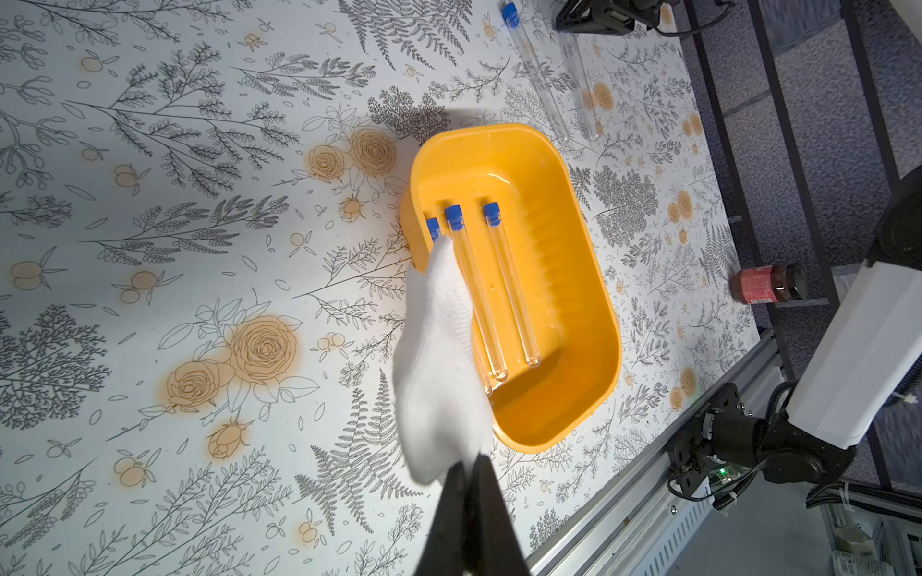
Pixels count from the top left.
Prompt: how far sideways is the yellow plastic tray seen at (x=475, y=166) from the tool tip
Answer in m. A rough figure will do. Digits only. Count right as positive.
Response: +0.01

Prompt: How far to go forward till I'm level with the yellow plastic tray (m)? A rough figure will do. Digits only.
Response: 0.27

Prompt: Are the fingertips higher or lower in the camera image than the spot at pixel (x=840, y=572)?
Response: higher

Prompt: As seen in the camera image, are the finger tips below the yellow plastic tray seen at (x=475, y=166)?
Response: yes

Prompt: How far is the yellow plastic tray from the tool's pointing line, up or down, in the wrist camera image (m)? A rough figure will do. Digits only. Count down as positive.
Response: -0.04

